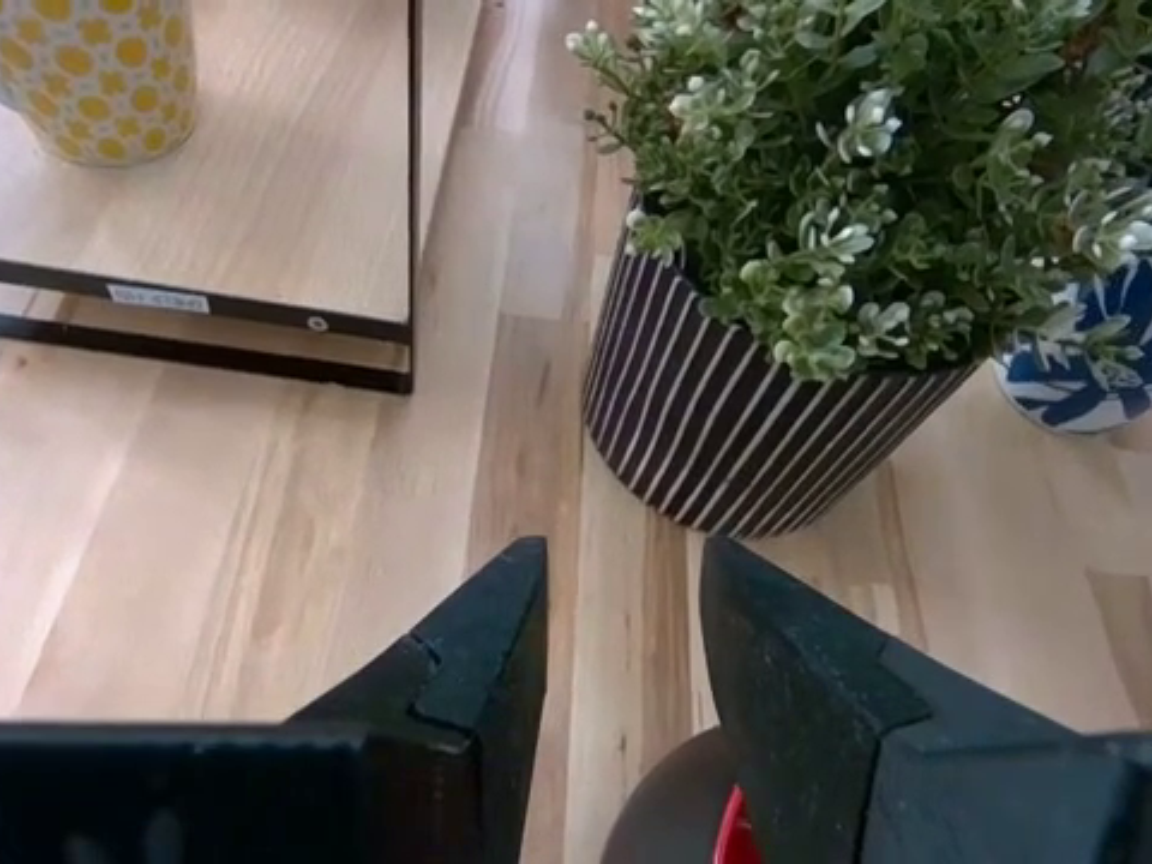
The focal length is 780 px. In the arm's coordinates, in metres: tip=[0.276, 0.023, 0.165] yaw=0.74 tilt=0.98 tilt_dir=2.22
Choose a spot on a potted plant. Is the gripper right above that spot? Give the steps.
Potted plant: at (846, 241)
Where the gripper would land: (524, 815)
Gap right in the image: about 0.059 m
Gap up in the image: about 0.097 m
Image right, in the arm's axes = (cos(yaw), sin(yaw)) = (cos(0.74), sin(0.74)) = (0.738, 0.674)
Image up, in the arm's axes = (-sin(yaw), cos(yaw)) = (-0.674, 0.738)
Move = gap right * image right + gap up * image up = 0.059 * (0.738, 0.674) + 0.097 * (-0.674, 0.738) = (-0.022, 0.111) m
Target = tip + move = (0.276, 0.023) + (-0.022, 0.111) = (0.254, 0.134) m
Distance to move = sqrt((-0.022)^2 + 0.111^2) = 0.113 m
Lined up (within 0.02 m)? 0.113 >= 0.02, so no
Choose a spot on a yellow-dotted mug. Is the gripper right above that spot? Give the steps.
Yellow-dotted mug: at (78, 70)
Where the gripper would land: (524, 815)
Gap right in the image: about -0.182 m
Gap up in the image: about 0.225 m
Image right, in the arm's axes = (cos(yaw), sin(yaw)) = (cos(0.74), sin(0.74)) = (0.738, 0.674)
Image up, in the arm's axes = (-sin(yaw), cos(yaw)) = (-0.674, 0.738)
Move = gap right * image right + gap up * image up = -0.182 * (0.738, 0.674) + 0.225 * (-0.674, 0.738) = (-0.286, 0.043) m
Target = tip + move = (0.276, 0.023) + (-0.286, 0.043) = (-0.010, 0.066) m
Distance to move = sqrt((-0.286)^2 + 0.043^2) = 0.289 m
Lined up (within 0.02 m)? 0.289 >= 0.02, so no
